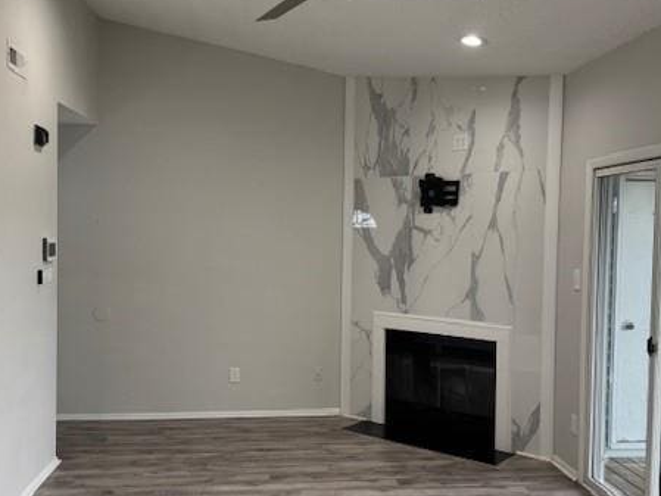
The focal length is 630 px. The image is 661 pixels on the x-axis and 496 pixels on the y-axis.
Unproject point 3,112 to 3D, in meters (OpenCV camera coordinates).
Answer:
(-1.59, -0.66, 3.11)

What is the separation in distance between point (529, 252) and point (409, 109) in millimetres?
1459

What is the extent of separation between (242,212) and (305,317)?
102 centimetres

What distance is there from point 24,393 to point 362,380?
263cm

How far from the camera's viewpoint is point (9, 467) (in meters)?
3.29

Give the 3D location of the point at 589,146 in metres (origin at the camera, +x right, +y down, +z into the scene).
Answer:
(1.66, -0.65, 3.99)

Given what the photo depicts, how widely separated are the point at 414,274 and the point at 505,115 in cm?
138

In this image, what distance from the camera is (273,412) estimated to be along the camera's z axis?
5.23 metres

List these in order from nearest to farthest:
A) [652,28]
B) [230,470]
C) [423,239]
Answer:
[652,28]
[230,470]
[423,239]

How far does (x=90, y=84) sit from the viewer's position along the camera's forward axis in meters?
4.74

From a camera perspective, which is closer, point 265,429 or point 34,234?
point 34,234

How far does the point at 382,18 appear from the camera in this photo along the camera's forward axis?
375 cm

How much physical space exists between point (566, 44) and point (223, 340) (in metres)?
3.35

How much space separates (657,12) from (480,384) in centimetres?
275

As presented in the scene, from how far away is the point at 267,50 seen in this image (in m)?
4.94

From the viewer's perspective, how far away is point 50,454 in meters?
3.96

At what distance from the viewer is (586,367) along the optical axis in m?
3.89

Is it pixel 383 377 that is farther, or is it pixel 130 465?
pixel 383 377

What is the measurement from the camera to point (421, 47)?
4.20 m

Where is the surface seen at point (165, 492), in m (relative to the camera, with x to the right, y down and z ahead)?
(-0.96, 1.43, 3.67)

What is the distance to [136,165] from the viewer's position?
16.6ft

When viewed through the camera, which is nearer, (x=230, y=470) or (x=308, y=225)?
(x=230, y=470)

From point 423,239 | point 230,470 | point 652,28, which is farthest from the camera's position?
point 423,239
